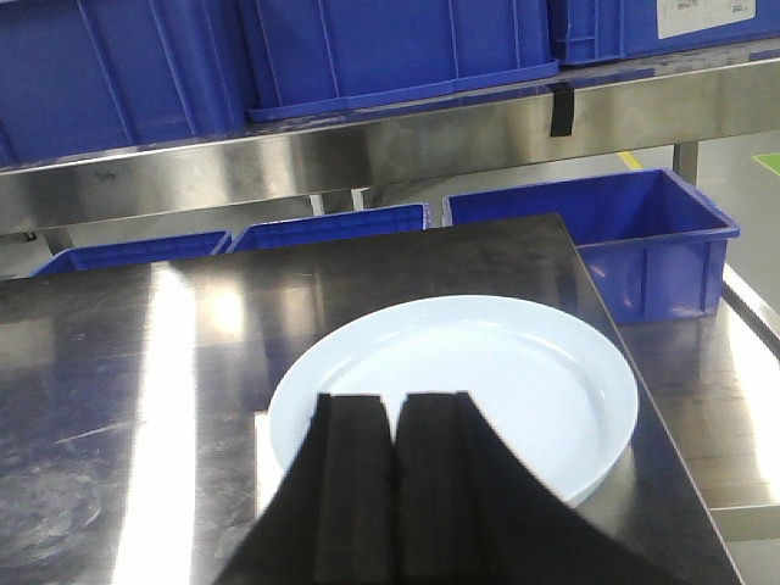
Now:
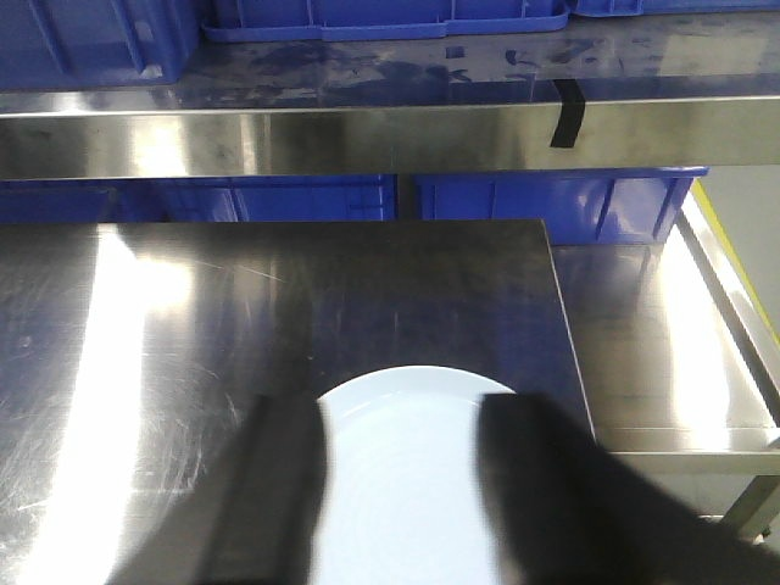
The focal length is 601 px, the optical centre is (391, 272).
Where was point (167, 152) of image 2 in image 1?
[213, 182]
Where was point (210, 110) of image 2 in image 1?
[248, 138]
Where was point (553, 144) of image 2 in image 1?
[553, 134]
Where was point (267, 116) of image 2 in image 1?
[297, 137]
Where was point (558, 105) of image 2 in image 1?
[550, 95]
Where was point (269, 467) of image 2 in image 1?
on the gripper
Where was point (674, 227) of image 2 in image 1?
[721, 300]
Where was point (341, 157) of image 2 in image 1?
[364, 169]
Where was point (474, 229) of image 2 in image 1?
[493, 226]
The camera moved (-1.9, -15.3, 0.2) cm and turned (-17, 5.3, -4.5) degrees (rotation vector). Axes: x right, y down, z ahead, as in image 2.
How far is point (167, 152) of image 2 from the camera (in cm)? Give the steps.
Match in image 1: (213, 182)
Lens distortion: small
Corrected for the turn = (213, 182) rotated by (17, -5.3, 4.5) degrees = (145, -40)
Shift in y = -40 - 152 = -192 px
Pixels from centre = -40 - 272 = -312 px
Depth = (focal length * move down - pixels from centre * move ahead) / shift = (601 * (-15.3) - (-312) * 0.2) / (-192) = (-9195.3 - (-62.4)) / (-192) = -9132.9 / (-192) = 47.6 cm
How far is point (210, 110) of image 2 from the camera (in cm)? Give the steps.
Match in image 1: (248, 138)
Lens distortion: small
Corrected for the turn = (248, 138) rotated by (17, -5.3, 4.5) degrees = (185, -92)
Shift in y = -92 - 110 = -202 px
Pixels from centre = -92 - 272 = -364 px
Depth = (focal length * move down - pixels from centre * move ahead) / shift = (601 * (-15.3) - (-364) * 0.2) / (-202) = (-9195.3 - (-72.8)) / (-202) = -9122.5 / (-202) = 45.2 cm
